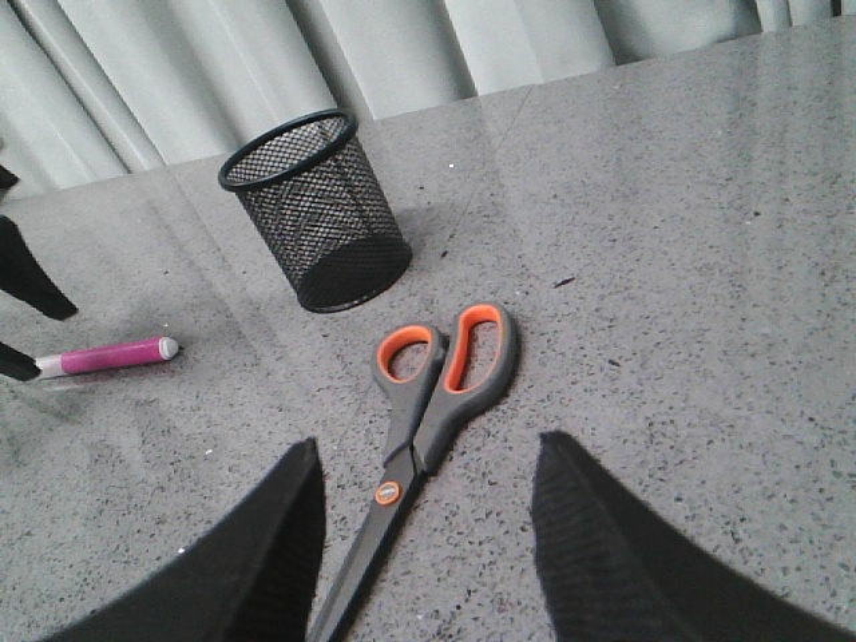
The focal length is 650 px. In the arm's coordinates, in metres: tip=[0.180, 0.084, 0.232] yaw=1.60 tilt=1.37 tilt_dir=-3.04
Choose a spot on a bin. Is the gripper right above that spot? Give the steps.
Bin: pixel (318, 216)
Where the gripper would land: below the image
Offset right in the image: about -0.084 m
Offset up in the image: about 0.273 m
Image right, in the arm's axes = (cos(yaw), sin(yaw)) = (cos(1.60), sin(1.60)) = (-0.029, 1.000)
Image up, in the arm's axes = (-sin(yaw), cos(yaw)) = (-1.000, -0.029)
Move = offset right * image right + offset up * image up = -0.084 * (-0.029, 1.000) + 0.273 * (-1.000, -0.029) = (-0.271, -0.092) m
New position = tip + move = (0.180, 0.084) + (-0.271, -0.092) = (-0.091, -0.008) m
Length of the move = sqrt((-0.271)^2 + (-0.092)^2) = 0.286 m
Lined up (within 0.02 m)? 0.286 >= 0.02, so no
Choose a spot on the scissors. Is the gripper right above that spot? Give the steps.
Scissors: pixel (442, 376)
Where the gripper would land: below the image
Offset right in the image: about -0.033 m
Offset up in the image: about 0.163 m
Image right, in the arm's axes = (cos(yaw), sin(yaw)) = (cos(1.60), sin(1.60)) = (-0.029, 1.000)
Image up, in the arm's axes = (-sin(yaw), cos(yaw)) = (-1.000, -0.029)
Move = offset right * image right + offset up * image up = -0.033 * (-0.029, 1.000) + 0.163 * (-1.000, -0.029) = (-0.162, -0.038) m
New position = tip + move = (0.180, 0.084) + (-0.162, -0.038) = (0.018, 0.046) m
Length of the move = sqrt((-0.162)^2 + (-0.038)^2) = 0.166 m
Lined up (within 0.02 m)? 0.166 >= 0.02, so no
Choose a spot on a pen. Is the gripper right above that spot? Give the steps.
Pen: pixel (109, 356)
Where the gripper would land: below the image
Offset right in the image: about -0.263 m
Offset up in the image: about 0.279 m
Image right, in the arm's axes = (cos(yaw), sin(yaw)) = (cos(1.60), sin(1.60)) = (-0.029, 1.000)
Image up, in the arm's axes = (-sin(yaw), cos(yaw)) = (-1.000, -0.029)
Move = offset right * image right + offset up * image up = -0.263 * (-0.029, 1.000) + 0.279 * (-1.000, -0.029) = (-0.271, -0.271) m
New position = tip + move = (0.180, 0.084) + (-0.271, -0.271) = (-0.091, -0.187) m
Length of the move = sqrt((-0.271)^2 + (-0.271)^2) = 0.383 m
Lined up (within 0.02 m)? 0.383 >= 0.02, so no
